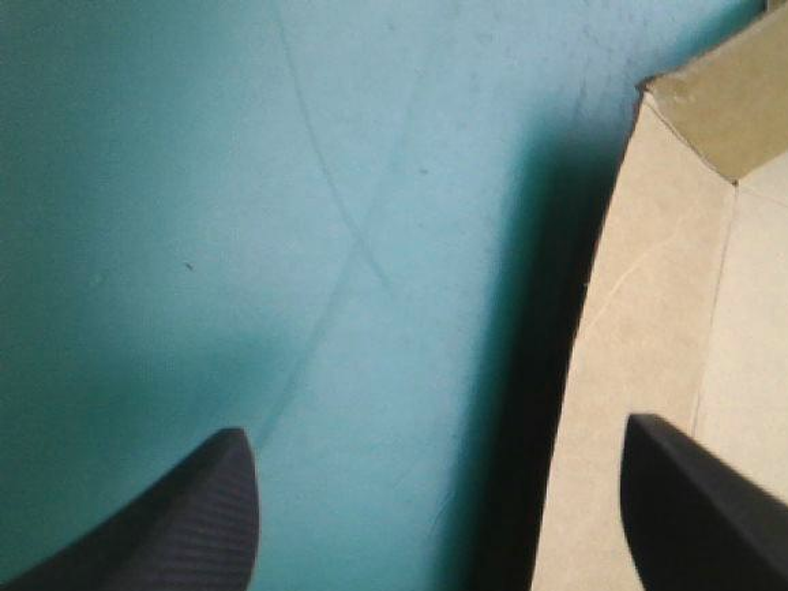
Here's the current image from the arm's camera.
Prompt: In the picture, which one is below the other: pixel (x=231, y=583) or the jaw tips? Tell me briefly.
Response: Pixel (x=231, y=583) appears below the jaw tips in the picture.

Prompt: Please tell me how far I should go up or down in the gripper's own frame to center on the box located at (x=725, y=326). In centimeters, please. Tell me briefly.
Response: Go 5 cm down.

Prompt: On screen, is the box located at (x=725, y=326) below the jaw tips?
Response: No.

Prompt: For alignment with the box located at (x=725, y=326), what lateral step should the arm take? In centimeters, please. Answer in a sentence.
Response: I need to move sideways to line up with the box located at (x=725, y=326), and the move is 13 cm to the right.

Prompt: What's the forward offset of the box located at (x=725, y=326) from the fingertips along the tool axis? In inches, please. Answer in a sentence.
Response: The approach-axis offset between the TCP and the box located at (x=725, y=326) is 7 in.

